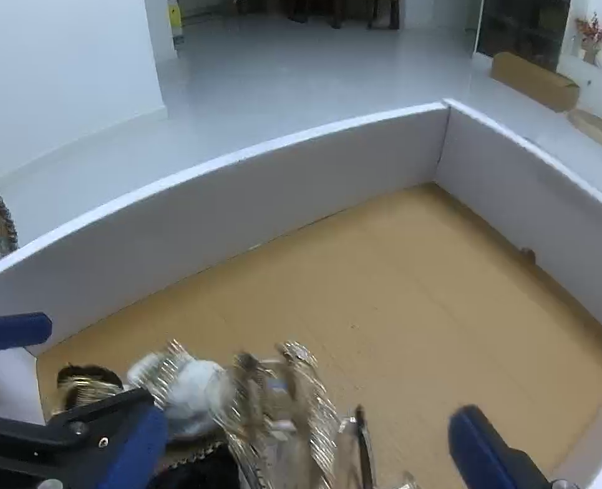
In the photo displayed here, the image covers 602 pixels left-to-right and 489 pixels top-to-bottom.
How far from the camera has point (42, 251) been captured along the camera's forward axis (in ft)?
0.755

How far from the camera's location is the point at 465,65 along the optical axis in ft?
8.746

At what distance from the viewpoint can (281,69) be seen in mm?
2373

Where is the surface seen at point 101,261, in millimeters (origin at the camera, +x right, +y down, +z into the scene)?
(-149, 8, 261)

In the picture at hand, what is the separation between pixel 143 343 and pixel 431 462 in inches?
8.65

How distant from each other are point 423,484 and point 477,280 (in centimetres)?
18.5

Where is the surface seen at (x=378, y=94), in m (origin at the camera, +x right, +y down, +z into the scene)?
(0.427, -0.858, 2.030)

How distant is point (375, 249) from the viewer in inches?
13.24

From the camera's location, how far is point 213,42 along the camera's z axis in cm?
313.1

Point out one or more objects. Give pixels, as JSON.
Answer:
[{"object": "clear hair clip", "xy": [291, 411]}]

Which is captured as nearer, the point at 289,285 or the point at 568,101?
the point at 289,285

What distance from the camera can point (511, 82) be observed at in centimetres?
228.2

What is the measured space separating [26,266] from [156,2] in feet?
10.578

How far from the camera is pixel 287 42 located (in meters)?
2.932

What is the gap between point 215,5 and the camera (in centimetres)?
378.4

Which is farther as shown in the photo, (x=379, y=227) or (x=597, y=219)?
(x=379, y=227)

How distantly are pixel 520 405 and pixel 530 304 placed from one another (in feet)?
0.330
